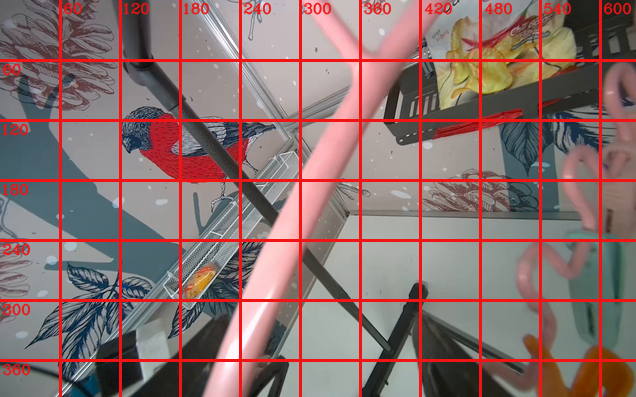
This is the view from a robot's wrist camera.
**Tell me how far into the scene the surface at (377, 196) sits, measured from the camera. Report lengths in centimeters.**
The depth is 82.0 cm.

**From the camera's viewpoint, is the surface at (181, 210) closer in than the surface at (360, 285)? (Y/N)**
Y.

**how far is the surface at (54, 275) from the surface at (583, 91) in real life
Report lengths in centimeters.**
That's roughly 85.6 cm.

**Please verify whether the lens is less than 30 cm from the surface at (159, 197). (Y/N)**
N.

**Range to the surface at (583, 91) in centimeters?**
It's roughly 25.9 cm from the lens.

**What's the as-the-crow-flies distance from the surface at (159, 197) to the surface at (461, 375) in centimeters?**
roughly 63.3 cm

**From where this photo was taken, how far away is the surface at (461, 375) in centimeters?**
Looks like 6.4 cm.

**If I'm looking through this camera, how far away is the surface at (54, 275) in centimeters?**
The depth is 41.6 cm.

